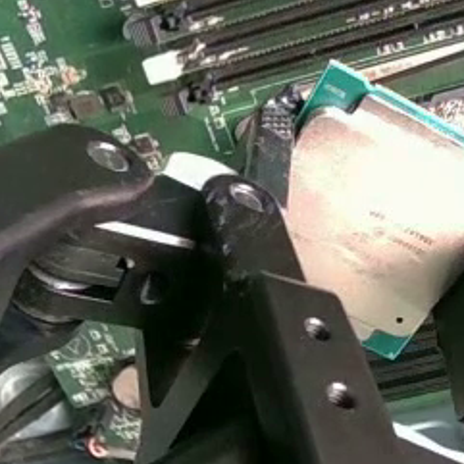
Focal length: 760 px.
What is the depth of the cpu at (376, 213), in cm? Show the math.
Actual size ≈ 4.0 cm
Opposite edges: (290, 159), (463, 267)
Size in the image = √((463 - 290)² + (267 - 159)²) = 204 px
Depth = focal length · actual size / size in the image = 760 · 4.0 / 204 = 14.9 cm
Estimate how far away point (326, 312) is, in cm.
9.5
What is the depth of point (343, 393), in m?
0.083
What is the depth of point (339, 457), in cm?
7.3
